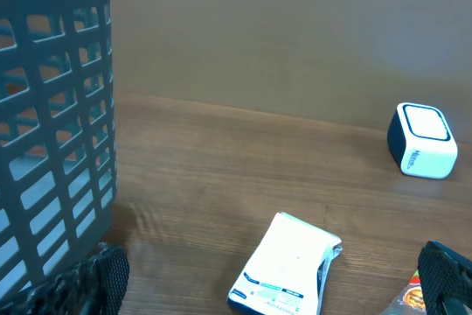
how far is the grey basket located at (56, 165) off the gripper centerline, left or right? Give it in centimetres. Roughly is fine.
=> 15 to the left
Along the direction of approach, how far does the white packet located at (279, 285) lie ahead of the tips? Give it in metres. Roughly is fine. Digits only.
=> 0.10
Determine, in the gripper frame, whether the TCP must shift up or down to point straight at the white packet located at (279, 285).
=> down
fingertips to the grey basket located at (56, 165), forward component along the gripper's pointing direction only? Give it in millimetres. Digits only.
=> 96
